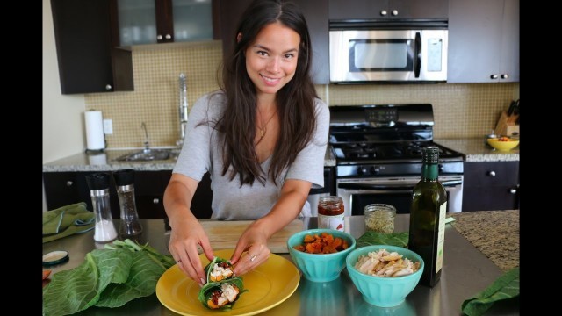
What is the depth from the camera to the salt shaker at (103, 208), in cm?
115.7
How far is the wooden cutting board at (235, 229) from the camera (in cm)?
116.3
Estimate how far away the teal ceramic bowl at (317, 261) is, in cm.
84.3
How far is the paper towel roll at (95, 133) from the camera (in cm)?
296.5
